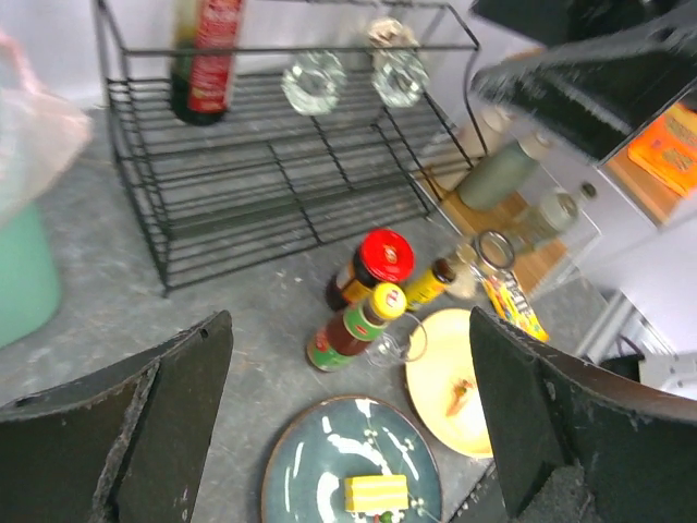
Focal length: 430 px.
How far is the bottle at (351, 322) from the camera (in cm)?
44.0
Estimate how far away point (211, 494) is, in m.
0.434
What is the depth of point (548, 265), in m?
0.774
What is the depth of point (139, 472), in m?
0.085
